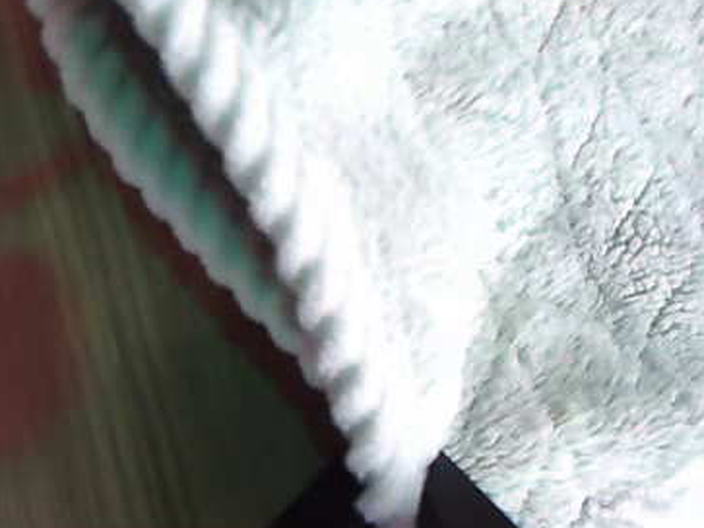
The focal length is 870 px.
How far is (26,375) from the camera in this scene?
0.425 feet

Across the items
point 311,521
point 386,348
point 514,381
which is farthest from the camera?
point 514,381

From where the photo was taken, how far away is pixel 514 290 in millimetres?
148

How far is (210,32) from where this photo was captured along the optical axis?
112mm

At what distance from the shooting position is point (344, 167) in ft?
0.437

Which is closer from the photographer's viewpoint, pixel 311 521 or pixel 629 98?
pixel 311 521

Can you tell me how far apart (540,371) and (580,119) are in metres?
0.047

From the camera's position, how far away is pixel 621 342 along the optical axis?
15.0cm

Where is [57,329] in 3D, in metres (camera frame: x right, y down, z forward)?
(-0.044, 0.010, 0.133)

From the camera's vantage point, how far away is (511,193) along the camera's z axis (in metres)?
0.151

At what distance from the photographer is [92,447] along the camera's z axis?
130mm

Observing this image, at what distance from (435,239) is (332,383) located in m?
0.039

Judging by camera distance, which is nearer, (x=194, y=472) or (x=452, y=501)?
(x=452, y=501)

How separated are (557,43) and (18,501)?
0.384ft

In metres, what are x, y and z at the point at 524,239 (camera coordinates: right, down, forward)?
(0.030, -0.004, 0.151)

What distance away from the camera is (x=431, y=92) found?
0.149m

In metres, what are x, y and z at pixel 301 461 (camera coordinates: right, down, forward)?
(-0.008, 0.031, 0.138)

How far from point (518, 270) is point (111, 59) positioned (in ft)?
0.240

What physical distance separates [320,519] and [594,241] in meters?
0.078

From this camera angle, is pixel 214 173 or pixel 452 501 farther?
pixel 214 173

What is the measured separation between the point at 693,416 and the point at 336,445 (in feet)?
0.203

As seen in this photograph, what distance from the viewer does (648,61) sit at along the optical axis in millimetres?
165

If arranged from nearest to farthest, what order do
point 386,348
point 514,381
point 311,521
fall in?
point 311,521
point 386,348
point 514,381
